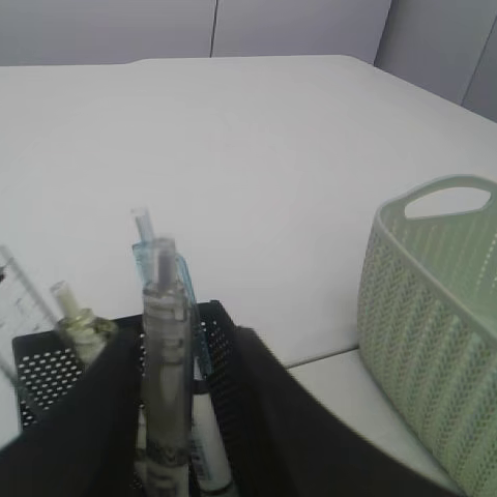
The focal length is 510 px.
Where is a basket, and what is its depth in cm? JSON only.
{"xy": [439, 312], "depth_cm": 22.7}
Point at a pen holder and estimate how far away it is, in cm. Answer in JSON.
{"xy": [52, 378], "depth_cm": 15.3}
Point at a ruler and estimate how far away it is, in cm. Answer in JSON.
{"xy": [0, 312], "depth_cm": 13.5}
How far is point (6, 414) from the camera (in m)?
0.25
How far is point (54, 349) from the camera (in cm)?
15.3
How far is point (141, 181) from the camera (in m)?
0.46
